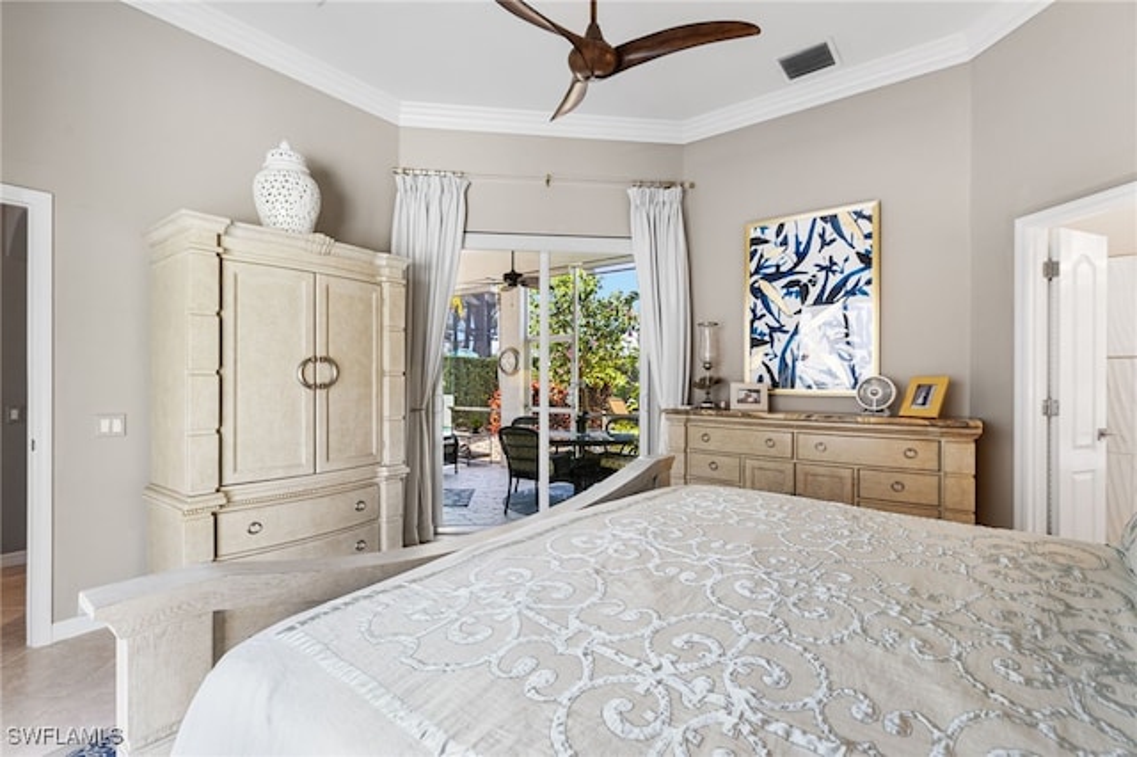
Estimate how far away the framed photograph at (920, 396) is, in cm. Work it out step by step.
Endpoints: (899, 415), (949, 377)
Real size ~ 35.7 cm
Size in the image = sqrt((949 - 899)**2 + (415 - 377)**2) = 63 px
Focal length ~ 550 px
Distance = focal length * real size / size in the image = 550 * 35.7 / 63 = 311.7 cm
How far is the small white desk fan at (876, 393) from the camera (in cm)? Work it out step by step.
Endpoints: (855, 394), (897, 394)
Real size ~ 24.9 cm
Size in the image = 897 - 855 = 42 px
Distance = focal length * real size / size in the image = 550 * 24.9 / 42 = 326.1 cm
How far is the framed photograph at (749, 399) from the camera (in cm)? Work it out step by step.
Endpoints: (729, 397), (768, 397)
Real size ~ 26.8 cm
Size in the image = 768 - 729 = 39 px
Distance = focal length * real size / size in the image = 550 * 26.8 / 39 = 377.9 cm
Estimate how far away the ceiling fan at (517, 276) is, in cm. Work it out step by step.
Endpoints: (513, 250), (513, 289)
Real size ~ 29.5 cm
Size in the image = 289 - 250 = 39 px
Distance = focal length * real size / size in the image = 550 * 29.5 / 39 = 416.0 cm
